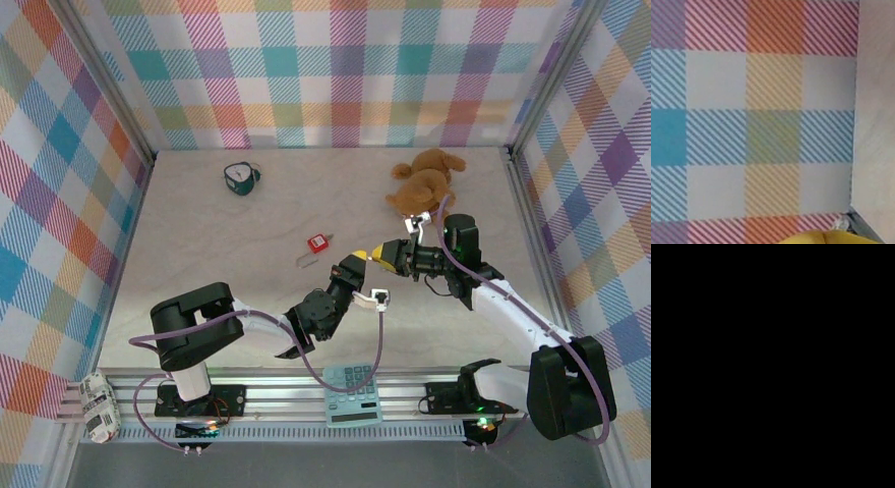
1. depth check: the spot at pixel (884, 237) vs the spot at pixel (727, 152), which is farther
The spot at pixel (727, 152).
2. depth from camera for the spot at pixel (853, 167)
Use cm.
About 76.0 centimetres.
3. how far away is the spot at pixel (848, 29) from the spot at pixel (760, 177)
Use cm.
About 27.4 centimetres.
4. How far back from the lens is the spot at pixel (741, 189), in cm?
About 80.2 centimetres.
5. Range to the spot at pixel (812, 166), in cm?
About 81.0 centimetres.
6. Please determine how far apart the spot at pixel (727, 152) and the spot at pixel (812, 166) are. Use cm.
About 13.6 centimetres.
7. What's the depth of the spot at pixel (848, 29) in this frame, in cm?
About 78.7 centimetres.
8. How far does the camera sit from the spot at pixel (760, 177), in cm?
About 80.3 centimetres.
